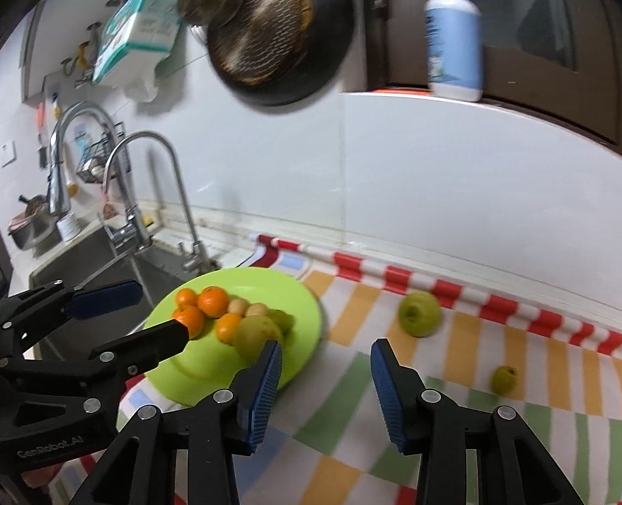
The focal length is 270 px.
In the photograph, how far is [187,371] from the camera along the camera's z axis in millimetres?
237

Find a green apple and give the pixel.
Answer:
[419,315]

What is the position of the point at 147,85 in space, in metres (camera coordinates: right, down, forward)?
(-0.306, -0.317, 0.352)

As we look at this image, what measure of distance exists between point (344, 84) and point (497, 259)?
0.902 ft

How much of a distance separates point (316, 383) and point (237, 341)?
8.5cm

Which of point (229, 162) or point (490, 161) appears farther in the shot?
point (229, 162)

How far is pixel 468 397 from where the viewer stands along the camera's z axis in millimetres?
192

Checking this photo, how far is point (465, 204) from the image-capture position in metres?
0.256

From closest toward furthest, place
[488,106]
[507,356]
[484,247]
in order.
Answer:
[488,106] < [507,356] < [484,247]

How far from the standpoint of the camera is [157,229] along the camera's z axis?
0.606m

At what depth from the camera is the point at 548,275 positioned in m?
0.223

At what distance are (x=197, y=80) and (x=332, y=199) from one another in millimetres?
322

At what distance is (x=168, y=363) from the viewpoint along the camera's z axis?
23.9 cm

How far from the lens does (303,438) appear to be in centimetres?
18.2

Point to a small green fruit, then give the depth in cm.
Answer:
[503, 379], 18.0 cm

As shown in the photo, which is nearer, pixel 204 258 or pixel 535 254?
pixel 535 254

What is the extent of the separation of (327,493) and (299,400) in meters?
0.093

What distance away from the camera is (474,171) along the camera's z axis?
233mm

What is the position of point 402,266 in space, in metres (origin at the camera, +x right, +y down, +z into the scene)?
(0.114, 0.017, 0.317)
